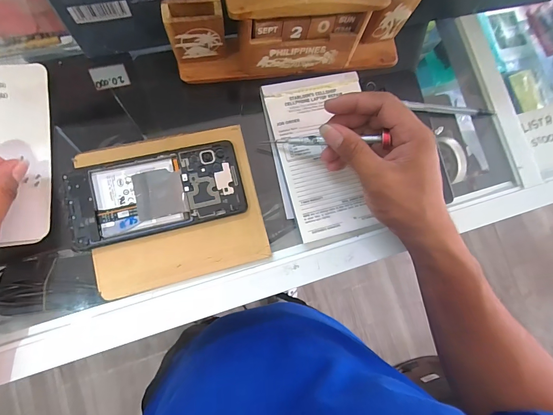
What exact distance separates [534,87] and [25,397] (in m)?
1.808

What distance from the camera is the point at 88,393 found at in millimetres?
1232

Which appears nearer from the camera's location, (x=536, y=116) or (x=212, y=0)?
(x=212, y=0)

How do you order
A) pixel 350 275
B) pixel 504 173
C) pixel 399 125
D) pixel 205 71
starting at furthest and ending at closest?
pixel 350 275, pixel 504 173, pixel 205 71, pixel 399 125

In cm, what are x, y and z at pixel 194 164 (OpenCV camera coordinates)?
(-7.8, -4.1, 29.8)

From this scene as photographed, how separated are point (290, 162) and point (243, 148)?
49 millimetres

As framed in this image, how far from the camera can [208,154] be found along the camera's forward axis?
11.90 inches

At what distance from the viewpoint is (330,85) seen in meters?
0.333

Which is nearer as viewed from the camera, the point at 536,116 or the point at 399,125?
the point at 399,125

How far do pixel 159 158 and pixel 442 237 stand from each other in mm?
265

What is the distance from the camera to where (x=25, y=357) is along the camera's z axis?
267 mm

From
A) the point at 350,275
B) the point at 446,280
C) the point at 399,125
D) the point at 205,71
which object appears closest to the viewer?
the point at 399,125

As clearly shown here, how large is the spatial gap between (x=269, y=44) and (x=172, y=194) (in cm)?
16.4

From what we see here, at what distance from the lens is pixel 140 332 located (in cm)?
28.7

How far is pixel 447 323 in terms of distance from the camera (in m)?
0.305

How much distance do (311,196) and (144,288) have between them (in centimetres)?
17.9

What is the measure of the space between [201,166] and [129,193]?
6.9 cm

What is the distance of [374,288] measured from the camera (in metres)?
1.409

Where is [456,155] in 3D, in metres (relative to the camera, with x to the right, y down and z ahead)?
(0.294, -0.086, 0.513)

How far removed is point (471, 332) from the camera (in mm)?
289

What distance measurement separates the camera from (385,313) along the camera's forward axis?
1.400 m

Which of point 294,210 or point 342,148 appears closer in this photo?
point 342,148

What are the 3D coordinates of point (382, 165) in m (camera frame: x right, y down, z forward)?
(0.087, -0.035, 0.258)
